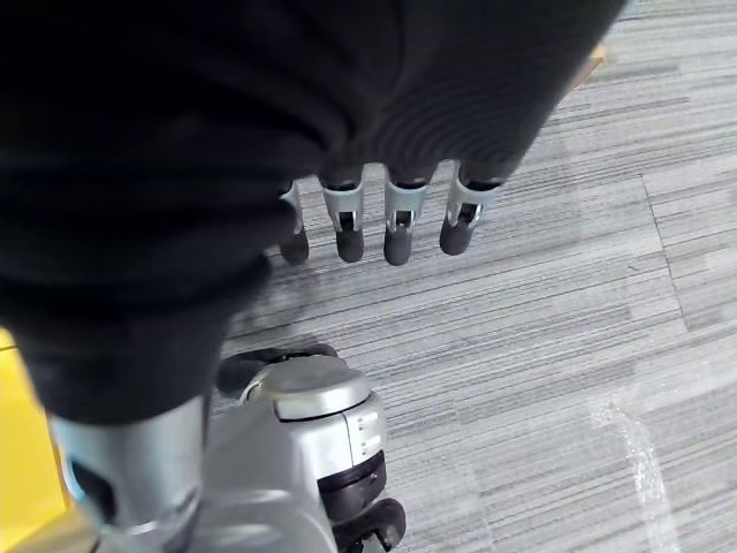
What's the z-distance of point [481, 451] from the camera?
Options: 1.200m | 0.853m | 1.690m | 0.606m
0.606m
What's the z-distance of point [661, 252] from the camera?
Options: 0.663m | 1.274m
0.663m
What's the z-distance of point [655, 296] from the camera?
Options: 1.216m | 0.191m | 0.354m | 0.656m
0.656m
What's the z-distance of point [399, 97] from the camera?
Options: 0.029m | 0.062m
0.062m
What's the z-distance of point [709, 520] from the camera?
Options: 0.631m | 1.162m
0.631m
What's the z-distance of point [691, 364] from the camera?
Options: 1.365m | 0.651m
0.651m
